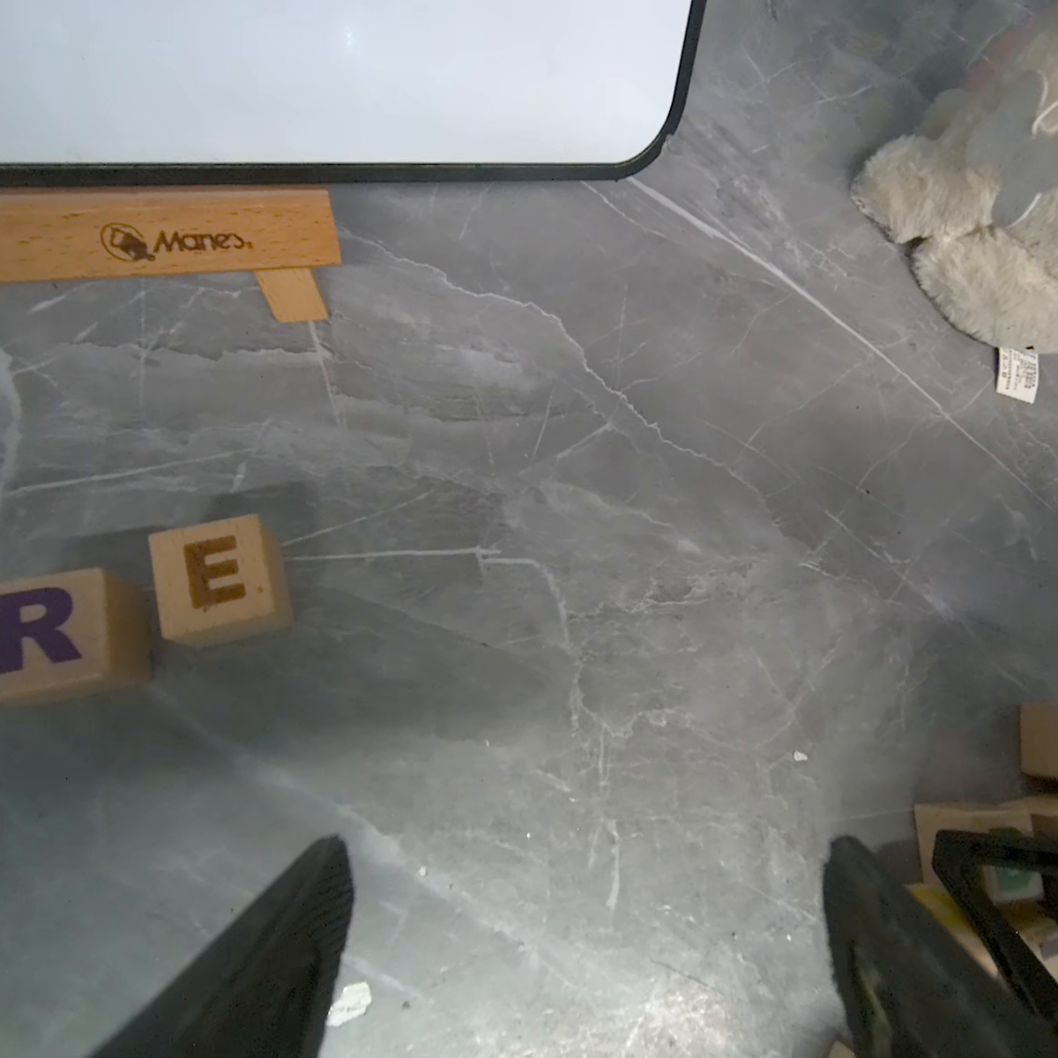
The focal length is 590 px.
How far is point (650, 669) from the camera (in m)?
0.233
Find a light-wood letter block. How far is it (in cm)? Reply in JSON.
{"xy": [57, 629], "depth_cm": 15.9}
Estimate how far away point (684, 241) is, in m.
0.292
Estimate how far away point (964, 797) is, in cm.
25.8
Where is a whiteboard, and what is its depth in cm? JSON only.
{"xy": [463, 85], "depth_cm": 18.6}
